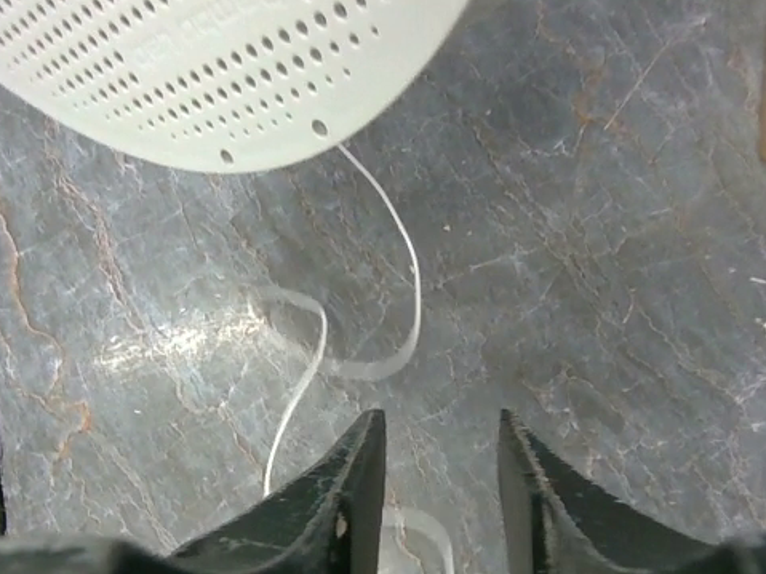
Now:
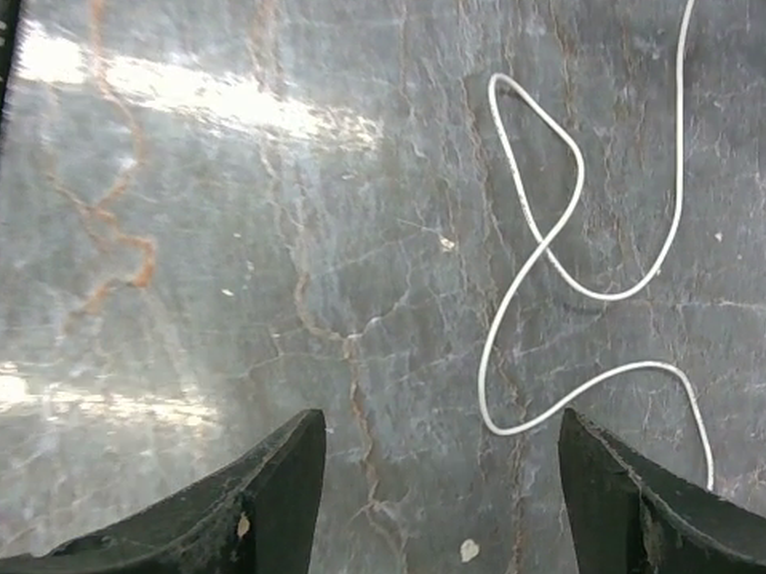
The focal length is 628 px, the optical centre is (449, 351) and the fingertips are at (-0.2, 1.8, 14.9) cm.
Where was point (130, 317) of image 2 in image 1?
[86, 450]
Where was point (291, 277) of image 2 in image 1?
[171, 385]
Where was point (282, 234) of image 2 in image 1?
[156, 362]
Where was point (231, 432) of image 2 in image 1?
[169, 497]
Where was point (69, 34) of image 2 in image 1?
[6, 310]
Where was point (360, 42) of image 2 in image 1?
[161, 233]
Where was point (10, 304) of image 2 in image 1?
[19, 472]
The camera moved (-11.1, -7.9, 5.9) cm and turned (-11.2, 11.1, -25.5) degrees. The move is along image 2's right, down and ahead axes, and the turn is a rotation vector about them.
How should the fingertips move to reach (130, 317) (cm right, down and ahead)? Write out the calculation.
Match in image 1: (86, 450)
Lens distortion: small
Corrected for the turn = (86, 450) rotated by (11.2, -11.1, 25.5) degrees = (-83, 113)
Parallax in x = -83 - 130 = -213 px
Pixels from centre = -83 - 449 = -532 px
Depth = (focal length · move right - pixels from centre · move ahead) / parallax = (628 · (-11.1) - (-532) · 5.9) / (-213) = (-6970.8 - (-3138.8)) / (-213) = -3832 / (-213) = 18.0 cm
Right of the camera ≈ -9.3 cm
Down from the camera ≈ -1.0 cm
From the fingertips = (right, down, depth) - fingertips = (-9.3, -1.0, 18.0) - (-0.2, 1.8, 14.9) = (-9.1, -2.8, 3.1) cm
If I closed now, would that point be between the fingertips? no
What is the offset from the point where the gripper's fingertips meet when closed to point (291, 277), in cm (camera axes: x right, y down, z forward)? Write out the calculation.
Match in image 1: (171, 385)
Lens distortion: small
Corrected for the turn = (171, 385) rotated by (11.2, -11.1, 25.5) degrees = (46, 91)
Parallax in x = 46 - 291 = -245 px
Pixels from centre = 46 - 449 = -403 px
Depth = (focal length · move right - pixels from centre · move ahead) / parallax = (628 · (-11.1) - (-403) · 5.9) / (-245) = (-6970.8 - (-2377.7)) / (-245) = -4593.1 / (-245) = 18.7 cm
Right of the camera = (x - centre x) · depth / focal length = (291 - 449) · 18.7 / 628 = -4.7 cm
Down from the camera = (y - centre y) · depth / focal length = (277 - 351) · 18.7 / 628 = -2.2 cm
From the fingertips = (right, down, depth) - fingertips = (-4.7, -2.2, 18.7) - (-0.2, 1.8, 14.9) = (-4.5, -4.0, 3.8) cm
If I closed now, would that point be between the fingertips? no
